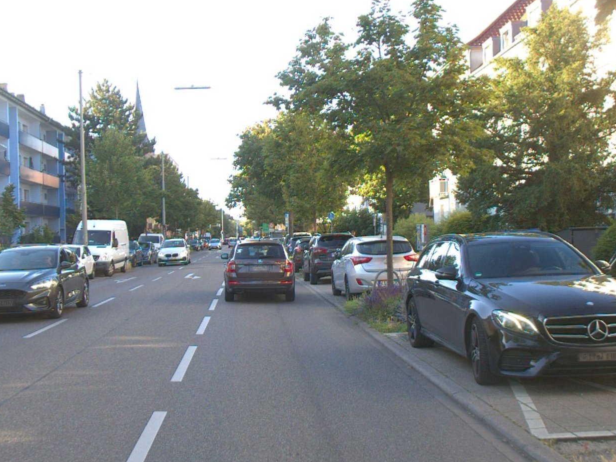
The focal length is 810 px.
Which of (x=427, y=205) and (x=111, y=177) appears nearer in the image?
(x=111, y=177)

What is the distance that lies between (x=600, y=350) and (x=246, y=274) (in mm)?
11829

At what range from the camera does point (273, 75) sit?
17.0 meters

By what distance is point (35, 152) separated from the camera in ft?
238

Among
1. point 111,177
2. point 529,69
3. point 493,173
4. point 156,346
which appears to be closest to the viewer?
point 156,346

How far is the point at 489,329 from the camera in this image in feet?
26.5

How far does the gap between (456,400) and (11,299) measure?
1064 cm

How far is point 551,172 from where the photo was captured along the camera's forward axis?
24127 millimetres

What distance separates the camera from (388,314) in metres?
14.6

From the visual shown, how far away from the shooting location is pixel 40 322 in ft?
50.7

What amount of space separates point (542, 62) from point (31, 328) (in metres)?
18.7

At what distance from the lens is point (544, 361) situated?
756 centimetres

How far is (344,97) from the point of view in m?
17.2

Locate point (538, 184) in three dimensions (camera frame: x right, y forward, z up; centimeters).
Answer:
(700, 2497, 134)

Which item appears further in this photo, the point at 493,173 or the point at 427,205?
the point at 427,205

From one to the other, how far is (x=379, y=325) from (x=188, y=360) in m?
4.59

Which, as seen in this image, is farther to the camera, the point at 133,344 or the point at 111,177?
the point at 111,177

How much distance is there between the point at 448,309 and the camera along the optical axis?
31.6 feet

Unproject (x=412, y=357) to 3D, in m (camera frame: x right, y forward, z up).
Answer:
(1.31, 10.22, -1.52)

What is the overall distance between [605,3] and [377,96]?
10780 mm

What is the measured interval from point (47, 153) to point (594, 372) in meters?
72.8

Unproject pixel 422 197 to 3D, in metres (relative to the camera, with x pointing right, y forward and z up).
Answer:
(8.91, 63.85, 2.51)

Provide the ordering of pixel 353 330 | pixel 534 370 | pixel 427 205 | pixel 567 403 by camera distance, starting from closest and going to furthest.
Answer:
1. pixel 567 403
2. pixel 534 370
3. pixel 353 330
4. pixel 427 205
